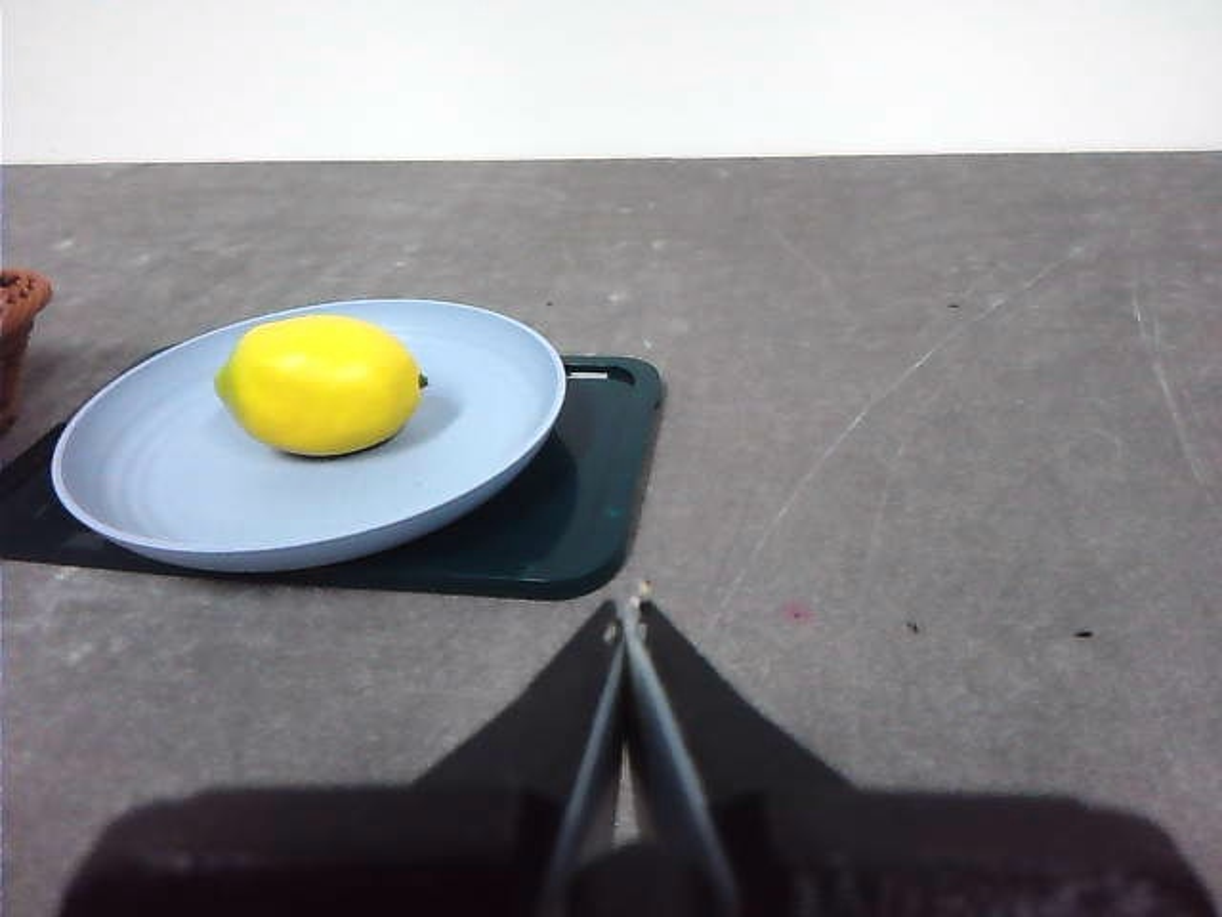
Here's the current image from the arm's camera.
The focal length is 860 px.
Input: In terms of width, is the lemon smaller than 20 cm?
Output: Yes
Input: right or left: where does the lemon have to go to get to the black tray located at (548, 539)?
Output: Right
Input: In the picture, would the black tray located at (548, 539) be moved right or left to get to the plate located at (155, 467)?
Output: Left
